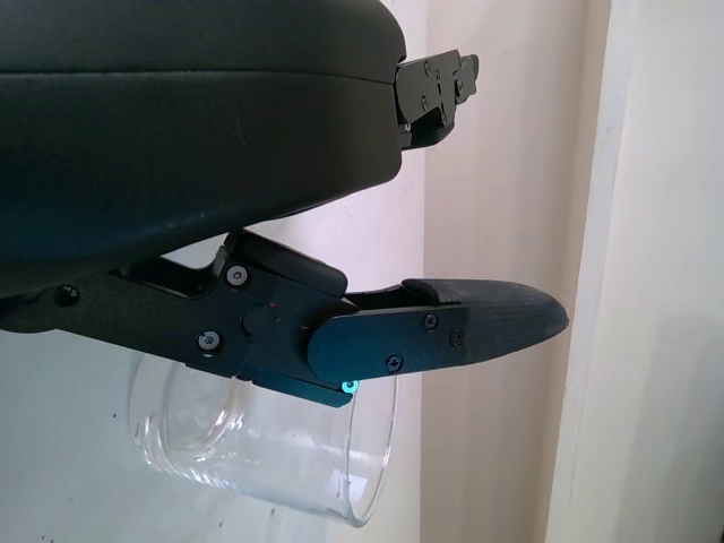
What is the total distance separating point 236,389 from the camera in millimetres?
173

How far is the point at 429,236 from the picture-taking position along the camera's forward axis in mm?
541

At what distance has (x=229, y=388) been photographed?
172mm

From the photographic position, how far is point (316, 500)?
5.49 inches

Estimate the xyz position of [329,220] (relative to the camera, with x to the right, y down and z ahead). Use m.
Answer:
(-0.020, -0.032, 0.289)

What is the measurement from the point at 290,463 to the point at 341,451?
19 millimetres

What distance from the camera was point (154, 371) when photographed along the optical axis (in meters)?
0.148

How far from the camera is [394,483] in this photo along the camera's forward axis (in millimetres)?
481

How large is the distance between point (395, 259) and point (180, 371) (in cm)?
29.4

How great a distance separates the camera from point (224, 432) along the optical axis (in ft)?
0.536

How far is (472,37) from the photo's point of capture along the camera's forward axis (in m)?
0.474

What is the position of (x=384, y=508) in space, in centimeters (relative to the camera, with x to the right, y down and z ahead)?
(2.3, 24.2, 44.7)

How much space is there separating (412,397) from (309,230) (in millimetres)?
330
